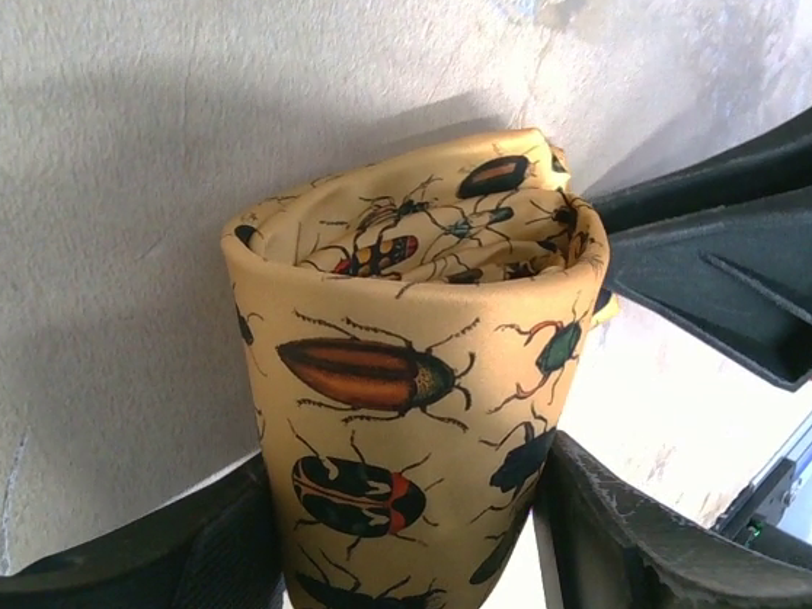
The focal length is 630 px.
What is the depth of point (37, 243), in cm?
10.6
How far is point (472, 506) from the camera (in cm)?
10.9
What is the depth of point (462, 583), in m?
0.120
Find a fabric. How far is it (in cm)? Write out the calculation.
Position in the image: (419, 266)
Edges: (398, 158), (482, 602)
Span in the image = sqrt((482 - 398)**2 + (602 - 158)**2) = 452 px
True span ~ 9.8 cm
Distance from the camera = focal length * true span / span in the image = 630 * 9.8 / 452 = 13.7 cm
